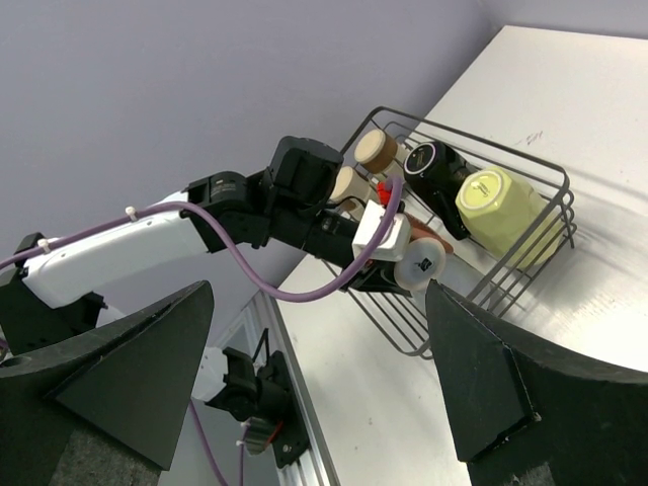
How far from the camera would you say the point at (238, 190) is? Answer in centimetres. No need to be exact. 42
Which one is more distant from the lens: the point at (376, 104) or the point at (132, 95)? point at (376, 104)
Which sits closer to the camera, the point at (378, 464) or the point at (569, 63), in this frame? point at (378, 464)
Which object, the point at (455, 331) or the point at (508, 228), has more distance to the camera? point at (508, 228)
